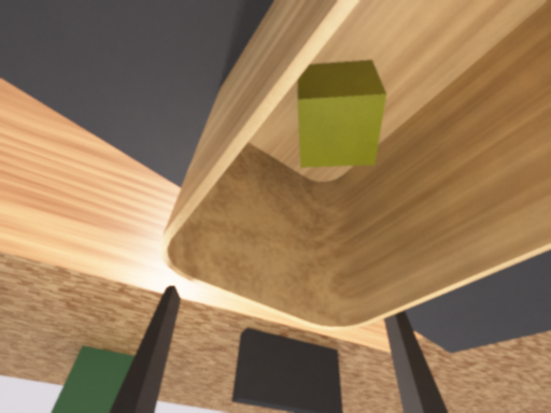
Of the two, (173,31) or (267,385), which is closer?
(173,31)

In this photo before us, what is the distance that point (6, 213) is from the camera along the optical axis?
0.214 meters

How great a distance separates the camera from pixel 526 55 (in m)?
0.104

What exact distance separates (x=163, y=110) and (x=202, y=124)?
0.063 feet

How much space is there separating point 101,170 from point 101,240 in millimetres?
73

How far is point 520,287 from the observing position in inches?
9.49

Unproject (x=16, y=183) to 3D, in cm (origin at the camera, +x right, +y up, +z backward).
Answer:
(-16.0, 1.4, -19.3)

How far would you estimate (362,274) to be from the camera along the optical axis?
4.79 inches

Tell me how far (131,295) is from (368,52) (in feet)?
6.625

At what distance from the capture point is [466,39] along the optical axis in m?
0.117

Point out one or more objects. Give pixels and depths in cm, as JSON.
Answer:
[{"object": "block", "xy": [339, 113], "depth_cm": 10.9}, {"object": "bin", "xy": [423, 184], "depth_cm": 11.6}]

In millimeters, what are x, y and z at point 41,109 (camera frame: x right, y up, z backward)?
(-116, 48, -154)

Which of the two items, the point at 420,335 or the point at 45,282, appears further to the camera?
the point at 45,282

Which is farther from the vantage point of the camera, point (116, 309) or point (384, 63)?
point (116, 309)

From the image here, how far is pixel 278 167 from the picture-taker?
158 mm

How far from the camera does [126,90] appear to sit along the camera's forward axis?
142 mm

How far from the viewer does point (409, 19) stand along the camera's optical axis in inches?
4.47

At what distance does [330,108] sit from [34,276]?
7.139ft
